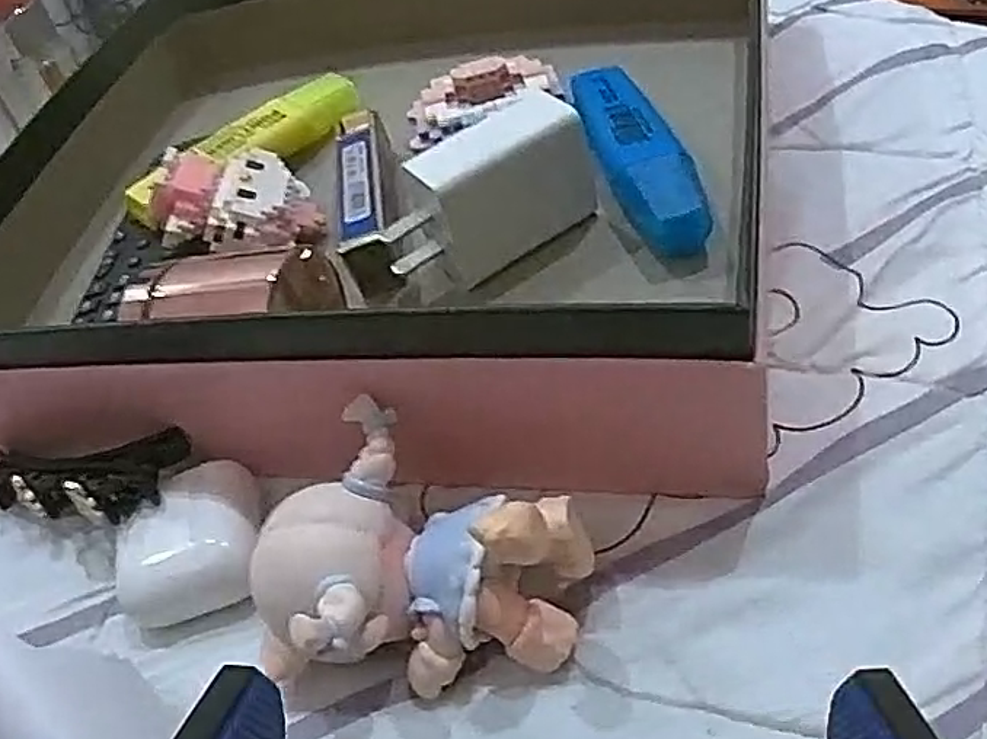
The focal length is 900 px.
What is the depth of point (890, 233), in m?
0.248
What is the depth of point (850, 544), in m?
0.193
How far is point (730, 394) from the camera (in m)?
0.181
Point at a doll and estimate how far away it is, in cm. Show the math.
Location: (345, 581)
Edge pixels: (269, 512), (563, 663)
Size in pixels = √((563 - 269)² + (663 - 512)²) = 331 px
Actual size ≈ 7.2 cm
Distance from the camera = focal length × actual size / size in pixels = 900 × 7.2 / 331 = 19.6 cm
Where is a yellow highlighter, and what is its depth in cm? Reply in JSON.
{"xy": [296, 121], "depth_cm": 31.6}
